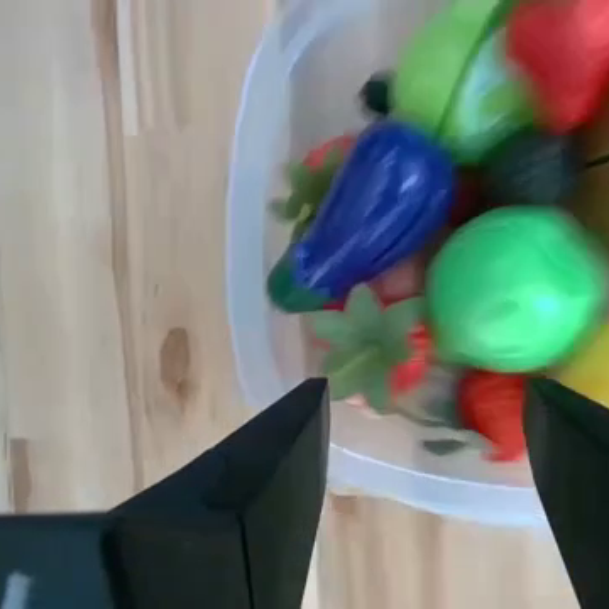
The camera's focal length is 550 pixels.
Input: On the screen, to get to the produce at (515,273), which vertical direction does the strawberry at (567,34) need to take?
Output: down
Input: If the gripper heads right from where it is now, is it moving toward the produce? Reply YES or NO.
Output: YES.
Input: Which horizontal way, in image terms, does the strawberry at (567,34) need to be moved to align with the gripper?
Output: left
